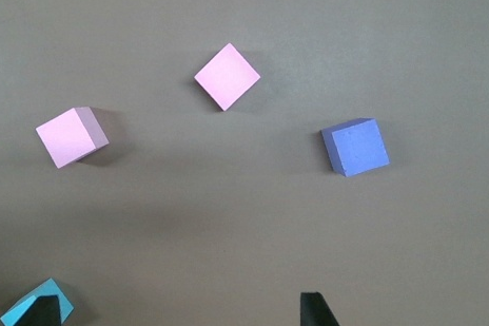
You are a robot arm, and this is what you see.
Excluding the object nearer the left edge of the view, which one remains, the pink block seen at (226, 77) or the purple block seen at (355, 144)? the purple block
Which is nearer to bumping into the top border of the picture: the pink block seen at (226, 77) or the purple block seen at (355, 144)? the pink block
